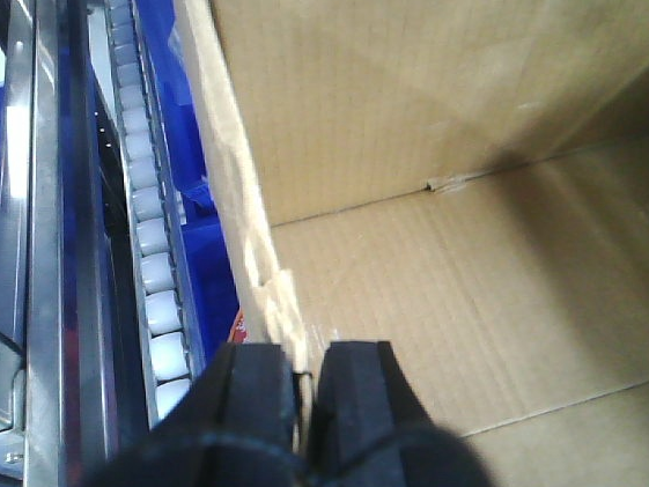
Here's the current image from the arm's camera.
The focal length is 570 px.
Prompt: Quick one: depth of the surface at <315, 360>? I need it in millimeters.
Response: About 332 mm

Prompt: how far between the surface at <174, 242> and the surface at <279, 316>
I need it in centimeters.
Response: About 38 cm

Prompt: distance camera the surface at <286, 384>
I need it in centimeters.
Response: About 10 cm

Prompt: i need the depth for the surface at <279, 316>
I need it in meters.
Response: About 0.11 m

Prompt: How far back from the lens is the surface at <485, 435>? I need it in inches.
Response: About 12 in

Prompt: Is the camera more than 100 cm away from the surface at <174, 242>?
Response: Nope

